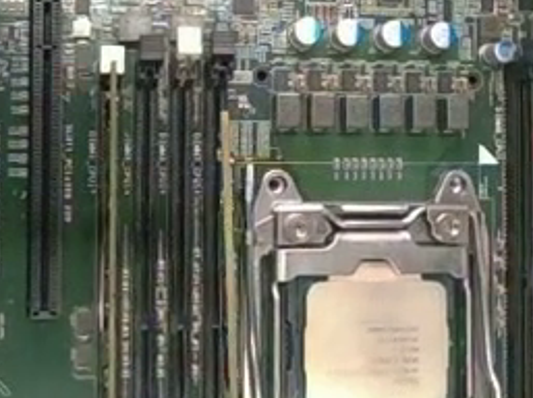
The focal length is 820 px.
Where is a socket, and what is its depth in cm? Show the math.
Location: (380, 334)
Edge pixels: (258, 337), (488, 337)
Size in the image = 488 − 258 = 230 px
True size ≈ 7.1 cm
Depth = focal length × true size / size in the image = 820 × 7.1 / 230 = 25.3 cm
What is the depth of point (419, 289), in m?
0.242
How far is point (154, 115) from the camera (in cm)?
23.6
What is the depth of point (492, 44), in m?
0.247
